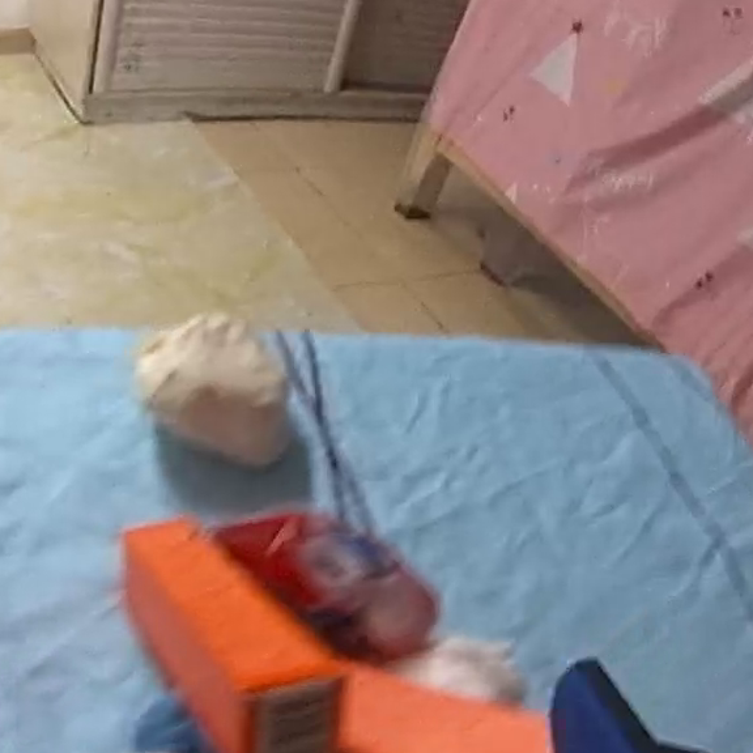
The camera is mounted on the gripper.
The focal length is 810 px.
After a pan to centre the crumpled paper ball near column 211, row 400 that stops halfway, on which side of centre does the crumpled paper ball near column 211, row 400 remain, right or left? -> left
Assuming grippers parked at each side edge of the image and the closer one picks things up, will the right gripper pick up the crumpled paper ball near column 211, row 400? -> no
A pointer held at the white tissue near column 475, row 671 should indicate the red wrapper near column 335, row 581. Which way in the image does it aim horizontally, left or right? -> left
